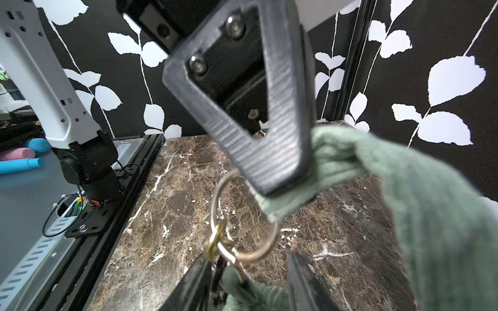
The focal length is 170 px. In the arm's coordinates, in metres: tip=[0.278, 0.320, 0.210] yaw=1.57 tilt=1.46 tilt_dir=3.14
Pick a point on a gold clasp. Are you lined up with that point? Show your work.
Gold clasp: at (215, 239)
Spot straight below the gripper: below the picture
Gap right in the picture ≈ -0.014 m
Gap up in the picture ≈ -0.005 m, ignoring height (the point only appears above the landing spot because of the viewpoint)
Picture right, in the arm's axes = (cos(yaw), sin(yaw)) = (cos(1.57), sin(1.57)) = (0.001, 1.000)
Picture up, in the arm's axes = (-sin(yaw), cos(yaw)) = (-1.000, 0.001)
Move = gap right * picture right + gap up * picture up = -0.014 * (0.001, 1.000) + (-0.005) * (-1.000, 0.001) = (0.005, -0.014) m
Goal = tip + move = (0.278, 0.320) + (0.005, -0.014) = (0.283, 0.306) m
Length of the move = sqrt(0.005^2 + (-0.014)^2) = 0.015 m
Lined up (within 0.02 m)? 0.015 < 0.02, so yes
